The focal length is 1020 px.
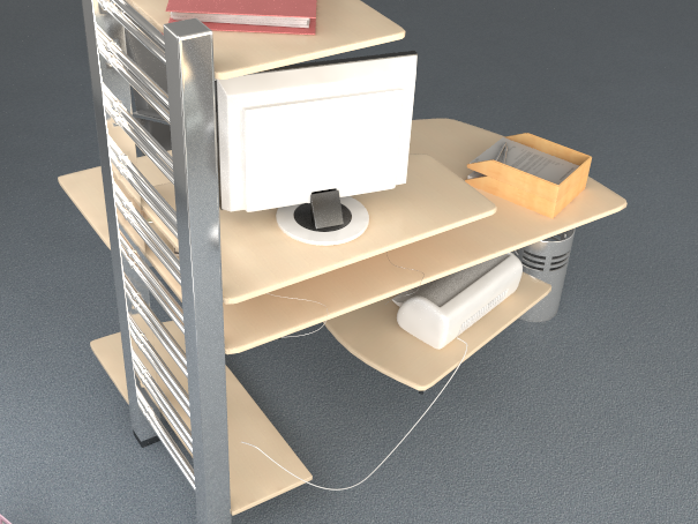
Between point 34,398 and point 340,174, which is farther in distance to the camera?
point 34,398

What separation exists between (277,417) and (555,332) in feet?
3.64

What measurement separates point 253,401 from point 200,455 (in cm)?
53

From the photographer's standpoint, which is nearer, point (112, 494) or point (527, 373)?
point (112, 494)

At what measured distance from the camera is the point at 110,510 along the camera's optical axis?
3.02 m

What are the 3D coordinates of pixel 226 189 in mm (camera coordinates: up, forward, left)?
(181, 2591, 308)

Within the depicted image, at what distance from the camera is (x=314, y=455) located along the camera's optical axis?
3228 millimetres

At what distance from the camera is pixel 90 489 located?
3.08 metres

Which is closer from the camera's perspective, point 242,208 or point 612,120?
point 242,208

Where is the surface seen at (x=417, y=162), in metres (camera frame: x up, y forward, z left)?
(0.29, 2.98, -0.20)

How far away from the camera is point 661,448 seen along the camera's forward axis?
3.32 meters

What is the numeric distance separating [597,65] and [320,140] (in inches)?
138

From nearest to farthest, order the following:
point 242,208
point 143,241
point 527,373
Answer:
1. point 242,208
2. point 143,241
3. point 527,373

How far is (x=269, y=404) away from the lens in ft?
11.2

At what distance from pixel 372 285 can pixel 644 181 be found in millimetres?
2357

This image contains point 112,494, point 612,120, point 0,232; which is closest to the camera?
point 112,494

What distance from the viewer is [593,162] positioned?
15.7ft

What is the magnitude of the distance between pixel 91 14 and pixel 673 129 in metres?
3.50

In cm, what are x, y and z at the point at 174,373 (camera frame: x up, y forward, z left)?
(-36, 330, 56)

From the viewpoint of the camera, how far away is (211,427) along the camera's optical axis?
2.63 meters

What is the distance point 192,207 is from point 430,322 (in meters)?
1.18

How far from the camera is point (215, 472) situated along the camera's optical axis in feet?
8.98

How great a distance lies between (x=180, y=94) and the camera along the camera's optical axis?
2.06 metres
